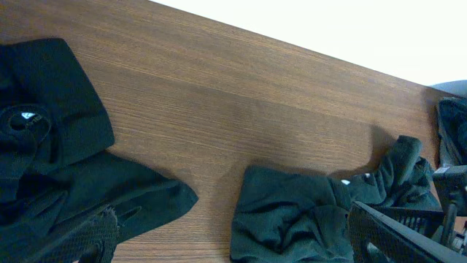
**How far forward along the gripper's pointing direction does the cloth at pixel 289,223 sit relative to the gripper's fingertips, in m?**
0.178

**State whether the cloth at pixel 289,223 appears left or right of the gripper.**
right

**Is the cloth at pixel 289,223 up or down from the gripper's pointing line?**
down

